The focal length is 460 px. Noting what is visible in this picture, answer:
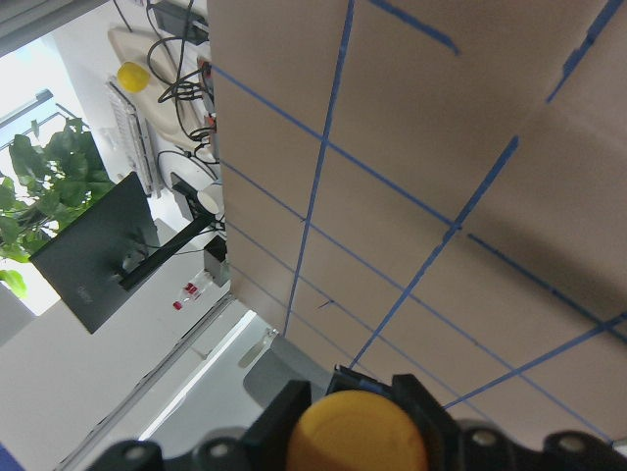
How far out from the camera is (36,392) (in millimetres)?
2427

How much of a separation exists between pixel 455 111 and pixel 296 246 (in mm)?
558

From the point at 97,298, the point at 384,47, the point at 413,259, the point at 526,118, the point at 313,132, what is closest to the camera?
the point at 526,118

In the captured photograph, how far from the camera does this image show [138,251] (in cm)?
135.1

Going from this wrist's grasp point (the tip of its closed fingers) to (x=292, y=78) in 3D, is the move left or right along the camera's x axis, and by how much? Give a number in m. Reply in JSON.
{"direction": "left", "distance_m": 0.045}

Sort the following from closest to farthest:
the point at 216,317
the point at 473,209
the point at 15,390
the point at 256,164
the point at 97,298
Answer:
1. the point at 473,209
2. the point at 256,164
3. the point at 97,298
4. the point at 216,317
5. the point at 15,390

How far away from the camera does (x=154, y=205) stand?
1667 millimetres

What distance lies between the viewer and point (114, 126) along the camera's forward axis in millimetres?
1431

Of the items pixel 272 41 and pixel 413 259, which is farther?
pixel 413 259

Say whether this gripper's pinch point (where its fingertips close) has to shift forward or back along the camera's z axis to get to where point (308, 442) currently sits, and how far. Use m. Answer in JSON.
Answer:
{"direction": "back", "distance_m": 0.048}

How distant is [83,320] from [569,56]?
1.335m

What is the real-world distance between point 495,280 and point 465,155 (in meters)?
0.227

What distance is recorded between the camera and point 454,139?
0.563 m

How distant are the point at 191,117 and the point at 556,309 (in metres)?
0.812

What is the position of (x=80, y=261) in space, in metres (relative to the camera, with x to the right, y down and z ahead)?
(-0.587, 0.065, 1.139)

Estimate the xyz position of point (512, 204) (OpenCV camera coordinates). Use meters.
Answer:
(0.249, -0.039, 0.575)

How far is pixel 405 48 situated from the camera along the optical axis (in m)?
0.518

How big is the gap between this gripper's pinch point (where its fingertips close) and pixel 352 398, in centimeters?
3.5

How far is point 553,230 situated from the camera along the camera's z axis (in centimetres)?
56.4

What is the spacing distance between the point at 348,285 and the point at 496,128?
554mm

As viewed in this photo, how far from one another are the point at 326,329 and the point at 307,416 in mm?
1159

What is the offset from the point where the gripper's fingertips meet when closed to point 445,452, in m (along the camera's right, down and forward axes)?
(0.018, -0.008, -0.055)

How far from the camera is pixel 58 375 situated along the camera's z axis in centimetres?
247.5

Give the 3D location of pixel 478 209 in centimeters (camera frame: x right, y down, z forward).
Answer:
(22.0, -3.5, 61.5)

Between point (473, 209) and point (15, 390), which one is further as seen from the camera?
point (15, 390)

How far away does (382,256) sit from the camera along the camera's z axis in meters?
0.838
